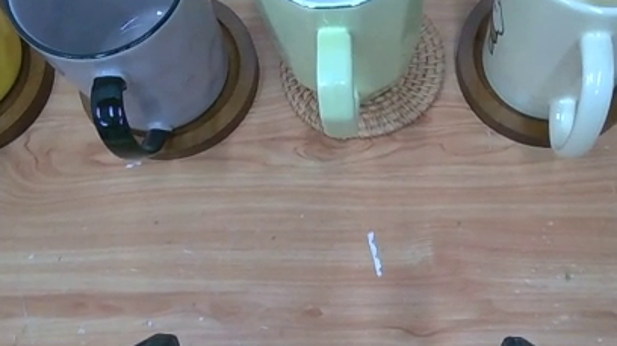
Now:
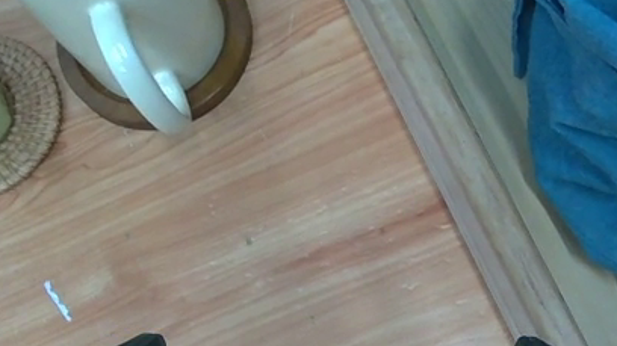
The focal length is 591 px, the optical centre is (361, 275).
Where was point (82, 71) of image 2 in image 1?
[476, 63]
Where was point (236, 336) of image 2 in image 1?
out of view
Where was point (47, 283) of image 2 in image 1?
[371, 234]
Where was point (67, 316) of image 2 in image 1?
[378, 271]
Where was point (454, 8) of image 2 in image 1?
out of view
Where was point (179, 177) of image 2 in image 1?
[523, 192]
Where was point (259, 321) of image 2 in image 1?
out of view
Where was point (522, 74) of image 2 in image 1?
out of view
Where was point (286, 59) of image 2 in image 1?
out of view
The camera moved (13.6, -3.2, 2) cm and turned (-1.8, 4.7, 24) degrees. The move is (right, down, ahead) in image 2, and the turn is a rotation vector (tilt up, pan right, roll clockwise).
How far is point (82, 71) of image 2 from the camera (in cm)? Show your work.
In image 1: (476, 63)
Lens distortion: small
Corrected for the turn = (476, 63) rotated by (1.8, -4.7, -24) degrees = (329, 25)
Parallax in x = 329 - 82 = 247 px
Pixels from centre = 329 - 361 = -32 px
Depth = (focal length * move right - pixels from centre * move ahead) / parallax = (591 * 13.6 - (-32) * 2) / 247 = (8037.6 - (-64)) / 247 = 8101.6 / 247 = 32.8 cm
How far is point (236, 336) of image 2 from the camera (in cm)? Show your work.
In image 1: out of view, so can't triangulate
Estimated depth ≈ 30.4 cm
